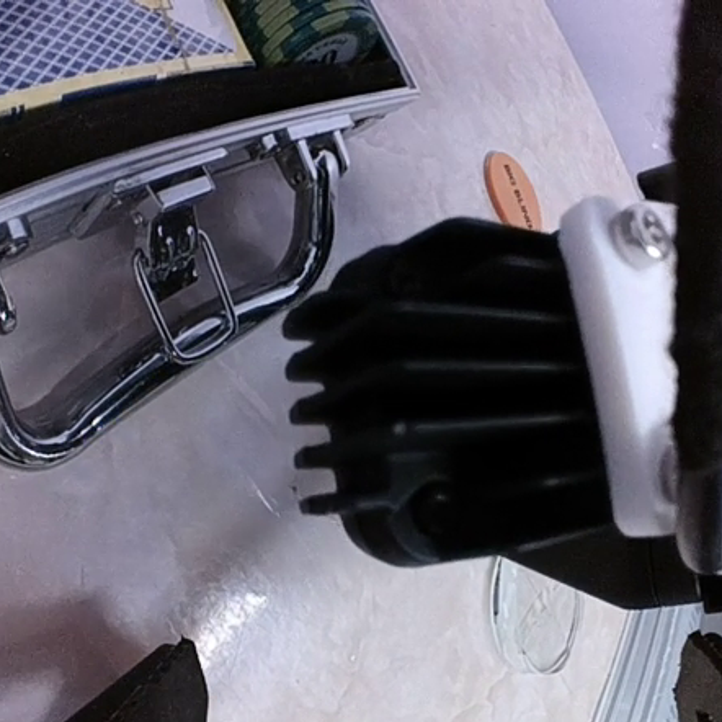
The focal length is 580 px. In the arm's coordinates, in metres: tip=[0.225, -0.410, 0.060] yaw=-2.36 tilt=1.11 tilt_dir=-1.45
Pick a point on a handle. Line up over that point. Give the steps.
Handle: at (40, 436)
Going straight down, the gripper lands at: (265, 652)
Offset right in the image ≈ -0.062 m
Offset up in the image ≈ 0.040 m
Image right, in the arm's axes = (cos(yaw), sin(yaw)) = (cos(-2.36), sin(-2.36)) = (-0.710, -0.704)
Image up, in the arm's axes = (-sin(yaw), cos(yaw)) = (0.704, -0.710)
Move = offset right × image right + offset up × image up = -0.062 × (-0.710, -0.704) + 0.040 × (0.704, -0.710) = (0.072, 0.015) m
Goal = tip + move = (0.225, -0.410) + (0.072, 0.015) = (0.297, -0.395) m
Distance to move = √(0.072² + 0.015²) = 0.074 m
Lined up already (within 0.02 m)? 0.074 ≥ 0.02, so no
